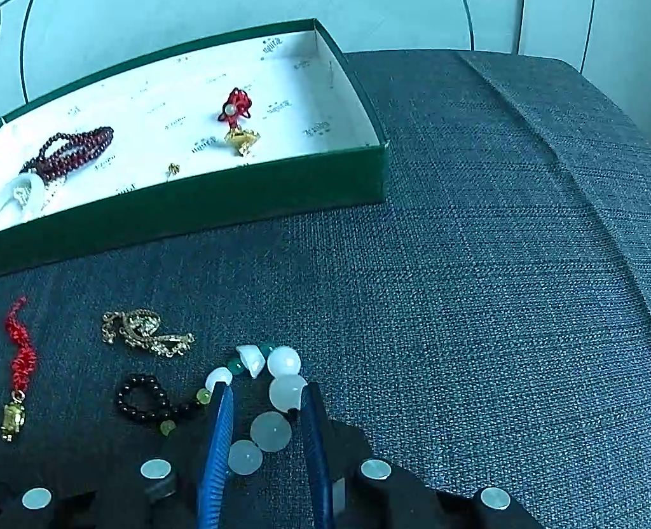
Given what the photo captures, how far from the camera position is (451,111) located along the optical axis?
0.251 meters

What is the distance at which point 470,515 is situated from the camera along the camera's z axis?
0.212ft

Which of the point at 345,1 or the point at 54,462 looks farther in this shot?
the point at 345,1

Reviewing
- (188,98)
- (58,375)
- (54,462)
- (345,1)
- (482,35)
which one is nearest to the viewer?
(54,462)

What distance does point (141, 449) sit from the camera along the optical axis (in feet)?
0.404

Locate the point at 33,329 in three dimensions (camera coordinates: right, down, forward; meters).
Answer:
(-0.149, 0.031, 0.158)

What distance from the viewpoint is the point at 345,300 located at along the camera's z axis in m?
0.160

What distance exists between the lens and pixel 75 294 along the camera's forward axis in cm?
17.1

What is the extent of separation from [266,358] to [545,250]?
142mm

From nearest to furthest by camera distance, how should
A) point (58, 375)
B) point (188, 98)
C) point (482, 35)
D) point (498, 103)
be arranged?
point (58, 375) < point (498, 103) < point (188, 98) < point (482, 35)

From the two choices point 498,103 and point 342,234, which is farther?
point 498,103

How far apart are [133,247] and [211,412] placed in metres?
0.126

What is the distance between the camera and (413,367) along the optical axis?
0.141 m

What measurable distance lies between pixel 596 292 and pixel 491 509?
0.462 ft

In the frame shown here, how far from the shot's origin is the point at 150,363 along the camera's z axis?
0.146 m

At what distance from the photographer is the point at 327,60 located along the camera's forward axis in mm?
278

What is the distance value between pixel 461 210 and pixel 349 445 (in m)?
0.142

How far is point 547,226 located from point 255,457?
0.177m

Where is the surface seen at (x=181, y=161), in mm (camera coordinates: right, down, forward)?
(-89, -67, 230)

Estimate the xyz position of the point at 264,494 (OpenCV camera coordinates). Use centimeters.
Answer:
(-1.8, 7.7, 11.4)

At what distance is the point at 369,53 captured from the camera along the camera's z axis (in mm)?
321

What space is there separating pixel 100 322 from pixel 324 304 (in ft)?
0.343

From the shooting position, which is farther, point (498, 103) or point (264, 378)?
point (498, 103)
